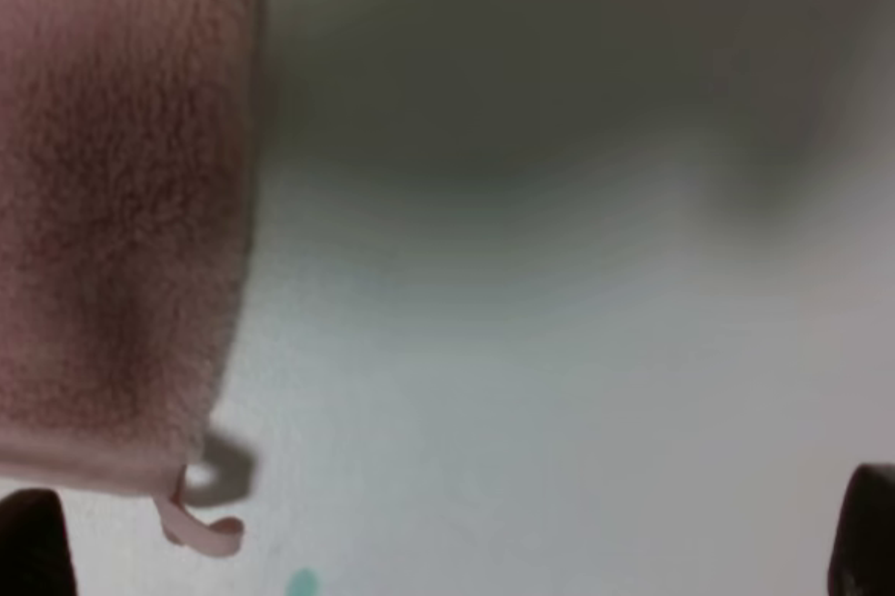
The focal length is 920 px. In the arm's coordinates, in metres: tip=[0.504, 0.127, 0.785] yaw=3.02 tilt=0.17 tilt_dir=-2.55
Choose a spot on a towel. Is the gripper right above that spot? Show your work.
Towel: at (84, 77)
Where the gripper would land: (391, 400)
Gap right in the image ≈ -0.049 m
Gap up in the image ≈ 0.060 m
Image right, in the arm's axes = (cos(yaw), sin(yaw)) = (cos(3.02), sin(3.02)) = (-0.993, 0.121)
Image up, in the arm's axes = (-sin(yaw), cos(yaw)) = (-0.121, -0.993)
Move = gap right × image right + gap up × image up = -0.049 × (-0.993, 0.121) + 0.060 × (-0.121, -0.993) = (0.041, -0.066) m
Target = tip + move = (0.504, 0.127) + (0.041, -0.066) = (0.545, 0.061) m
Length of the move = √(0.041² + (-0.066)²) = 0.078 m
Lined up (within 0.02 m)? 0.078 ≥ 0.02, so no
